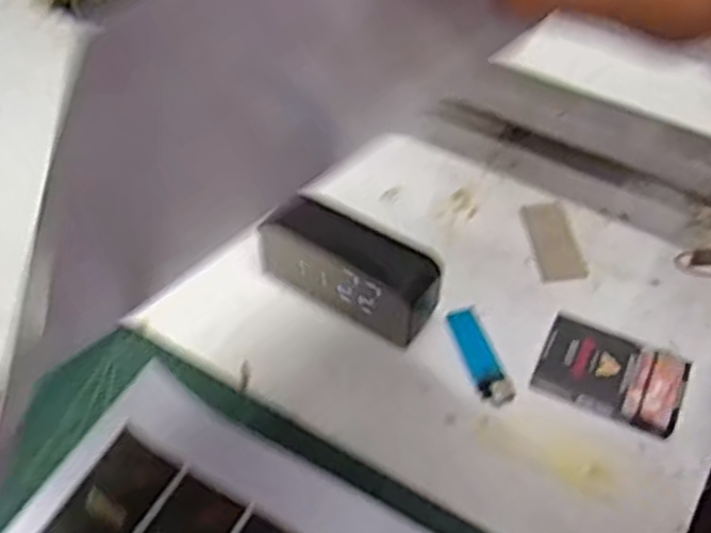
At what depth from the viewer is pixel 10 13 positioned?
0.856 meters

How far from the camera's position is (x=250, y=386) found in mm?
605

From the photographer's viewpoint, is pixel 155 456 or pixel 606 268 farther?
pixel 606 268

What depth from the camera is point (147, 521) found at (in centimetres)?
47.4

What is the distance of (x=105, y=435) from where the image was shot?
1.612ft

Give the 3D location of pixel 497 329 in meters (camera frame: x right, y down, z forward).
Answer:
(0.108, 0.048, 0.629)

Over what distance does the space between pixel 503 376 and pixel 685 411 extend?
0.419ft

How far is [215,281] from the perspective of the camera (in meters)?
0.658

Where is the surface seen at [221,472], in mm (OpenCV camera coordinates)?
(-82, 127, 494)

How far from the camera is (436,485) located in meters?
0.556

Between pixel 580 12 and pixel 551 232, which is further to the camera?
pixel 551 232

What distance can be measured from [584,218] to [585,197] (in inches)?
1.45

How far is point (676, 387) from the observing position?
0.588 m

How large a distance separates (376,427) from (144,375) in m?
0.171

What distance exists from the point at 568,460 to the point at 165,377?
28.1 cm

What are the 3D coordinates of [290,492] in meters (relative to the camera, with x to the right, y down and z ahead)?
(-0.040, 0.136, 0.490)

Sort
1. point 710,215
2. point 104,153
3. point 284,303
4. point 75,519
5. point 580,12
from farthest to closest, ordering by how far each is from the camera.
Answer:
point 710,215 → point 284,303 → point 104,153 → point 75,519 → point 580,12

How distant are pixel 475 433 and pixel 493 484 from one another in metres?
0.038

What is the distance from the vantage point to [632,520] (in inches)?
21.54

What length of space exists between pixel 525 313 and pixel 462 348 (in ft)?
0.202

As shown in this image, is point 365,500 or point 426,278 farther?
point 426,278

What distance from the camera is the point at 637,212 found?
28.08 inches

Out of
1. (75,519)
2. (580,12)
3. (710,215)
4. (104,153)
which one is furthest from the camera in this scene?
(710,215)
